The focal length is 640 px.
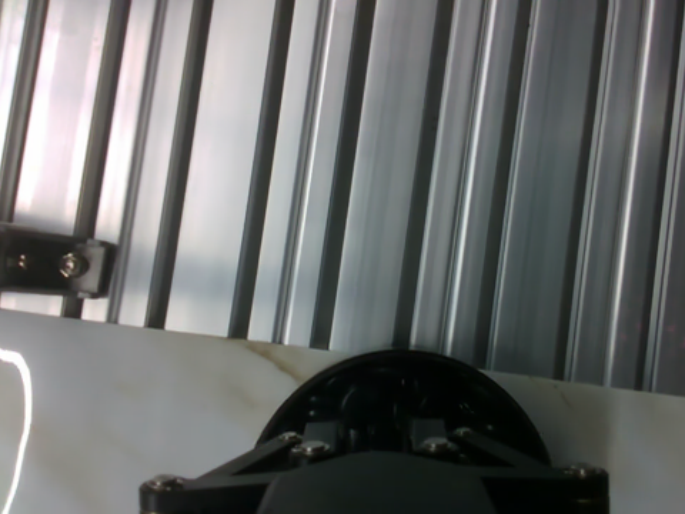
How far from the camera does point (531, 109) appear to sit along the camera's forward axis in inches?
12.55

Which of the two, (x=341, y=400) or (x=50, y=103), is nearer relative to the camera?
(x=341, y=400)

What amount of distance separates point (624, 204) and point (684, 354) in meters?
0.080

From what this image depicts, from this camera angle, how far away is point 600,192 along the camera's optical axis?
316 millimetres

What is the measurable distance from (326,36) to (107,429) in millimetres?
217

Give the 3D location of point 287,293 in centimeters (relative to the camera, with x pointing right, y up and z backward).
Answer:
(-2.7, -1.8, -31.8)

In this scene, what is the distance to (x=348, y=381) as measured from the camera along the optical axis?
26.8cm

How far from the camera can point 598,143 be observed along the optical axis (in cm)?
31.7

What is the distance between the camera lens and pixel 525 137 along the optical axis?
1.044 ft

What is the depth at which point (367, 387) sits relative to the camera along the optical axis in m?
0.270

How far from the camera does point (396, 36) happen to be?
32.2 cm

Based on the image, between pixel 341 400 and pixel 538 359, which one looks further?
pixel 538 359

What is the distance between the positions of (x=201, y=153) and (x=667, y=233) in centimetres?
23.4

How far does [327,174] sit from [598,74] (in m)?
0.146

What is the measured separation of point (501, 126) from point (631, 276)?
0.325 ft

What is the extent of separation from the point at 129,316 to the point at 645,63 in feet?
0.935

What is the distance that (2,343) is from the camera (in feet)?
1.041

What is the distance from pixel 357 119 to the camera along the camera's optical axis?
321mm

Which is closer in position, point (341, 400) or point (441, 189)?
point (341, 400)

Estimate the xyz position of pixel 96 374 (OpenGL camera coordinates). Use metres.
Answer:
(-0.116, -0.056, -0.316)

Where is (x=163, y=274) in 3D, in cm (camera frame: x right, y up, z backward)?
(-8.7, -0.9, -32.0)
